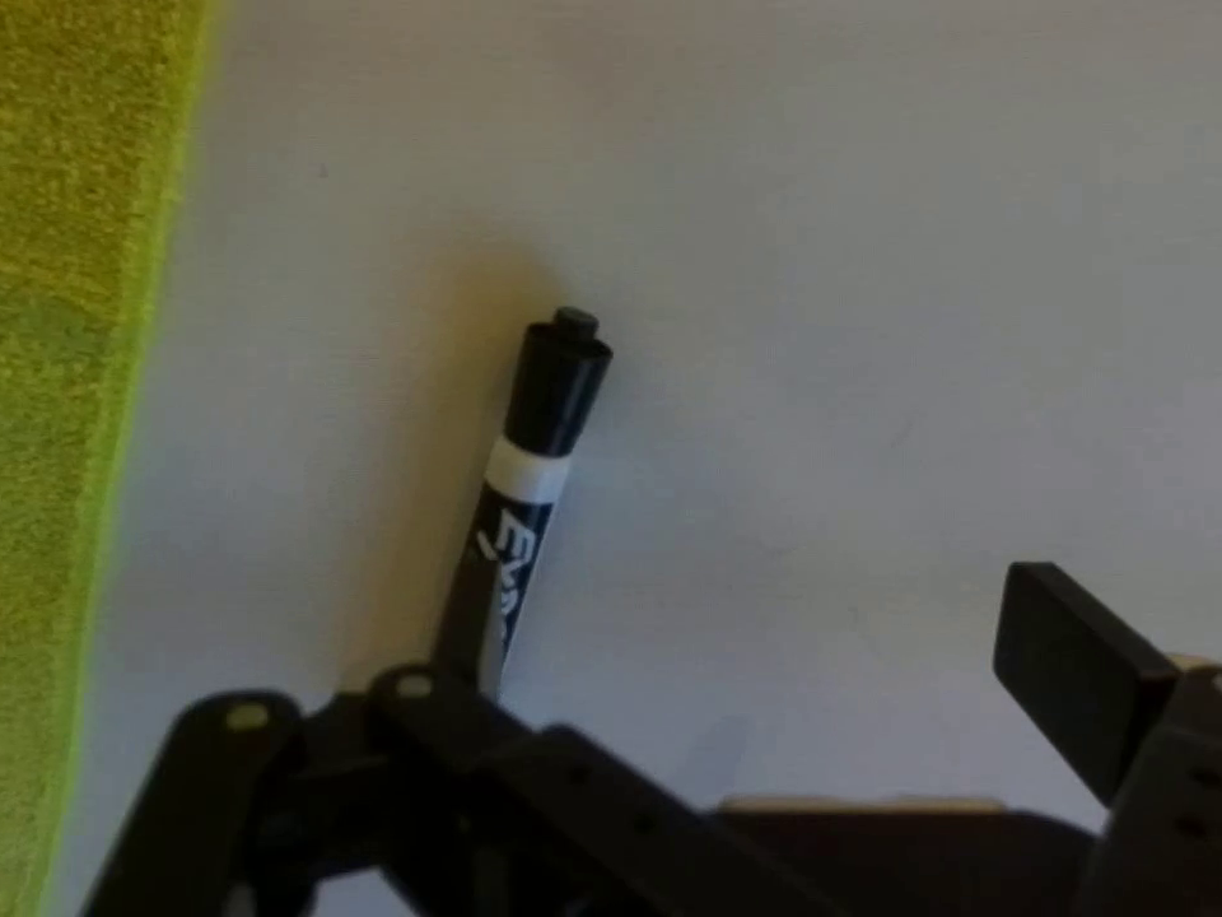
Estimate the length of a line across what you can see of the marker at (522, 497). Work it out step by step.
True span ≈ 1.6 cm
Endpoints: (483, 483), (552, 508)
Span in pixels = √((552 - 483)² + (508 - 483)²) = 73 px
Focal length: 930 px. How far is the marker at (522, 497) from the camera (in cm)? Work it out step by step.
Distance from the camera = focal length × true span / span in pixels = 930 × 1.6 / 73 = 20.4 cm
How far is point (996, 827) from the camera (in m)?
0.095
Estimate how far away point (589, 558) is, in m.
0.222
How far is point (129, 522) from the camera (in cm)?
22.3
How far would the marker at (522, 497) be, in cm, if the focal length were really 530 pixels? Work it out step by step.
Distance from the camera = focal length × true span / span in pixels = 530 × 1.6 / 73 = 11.6 cm
